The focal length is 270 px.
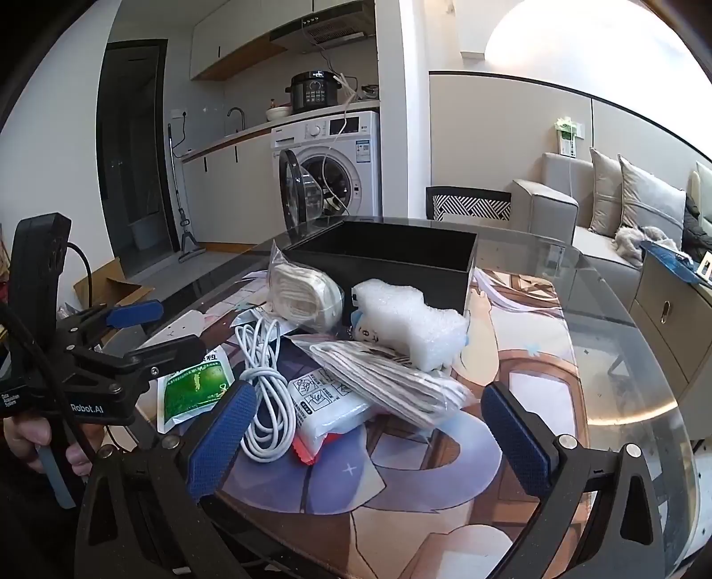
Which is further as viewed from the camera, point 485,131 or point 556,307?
point 485,131

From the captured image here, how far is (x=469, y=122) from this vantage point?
50.45 inches

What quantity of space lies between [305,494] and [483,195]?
1724 millimetres

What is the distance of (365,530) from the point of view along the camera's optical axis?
10.8cm

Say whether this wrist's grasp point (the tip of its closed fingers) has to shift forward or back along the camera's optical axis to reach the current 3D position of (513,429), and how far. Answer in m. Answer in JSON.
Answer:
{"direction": "back", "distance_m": 0.054}

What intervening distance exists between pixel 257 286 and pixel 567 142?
1.715m

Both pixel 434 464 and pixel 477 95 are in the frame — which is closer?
pixel 434 464

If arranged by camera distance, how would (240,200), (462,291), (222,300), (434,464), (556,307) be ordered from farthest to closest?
(240,200) → (222,300) → (556,307) → (462,291) → (434,464)

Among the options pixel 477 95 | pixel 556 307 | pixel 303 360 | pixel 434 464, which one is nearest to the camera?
pixel 434 464

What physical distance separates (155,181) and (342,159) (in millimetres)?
2237

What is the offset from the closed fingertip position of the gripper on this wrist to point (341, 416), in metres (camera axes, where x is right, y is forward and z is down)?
(-0.018, 0.021, 0.027)

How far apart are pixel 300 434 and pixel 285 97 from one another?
7.627ft

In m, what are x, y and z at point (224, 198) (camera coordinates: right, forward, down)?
(-1.075, 1.695, -0.809)

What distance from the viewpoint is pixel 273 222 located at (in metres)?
1.645

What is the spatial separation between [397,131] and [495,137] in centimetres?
70.7

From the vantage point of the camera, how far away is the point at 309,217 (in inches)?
43.91

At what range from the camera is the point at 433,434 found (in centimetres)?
16.0

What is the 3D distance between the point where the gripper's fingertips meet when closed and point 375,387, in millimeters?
25

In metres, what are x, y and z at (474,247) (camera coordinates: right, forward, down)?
(0.099, 0.242, -0.057)

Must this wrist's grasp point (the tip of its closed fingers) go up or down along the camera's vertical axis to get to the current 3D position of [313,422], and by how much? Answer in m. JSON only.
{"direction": "down", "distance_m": 0.029}

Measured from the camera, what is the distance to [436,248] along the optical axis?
0.307 meters

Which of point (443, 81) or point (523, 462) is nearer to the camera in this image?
point (523, 462)

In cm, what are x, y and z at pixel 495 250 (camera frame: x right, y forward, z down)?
(28.5, 56.4, -13.0)

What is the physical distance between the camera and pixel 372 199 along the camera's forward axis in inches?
47.78

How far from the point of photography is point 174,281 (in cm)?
150.4

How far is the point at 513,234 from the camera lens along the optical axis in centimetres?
56.9

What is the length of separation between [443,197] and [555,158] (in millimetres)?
760
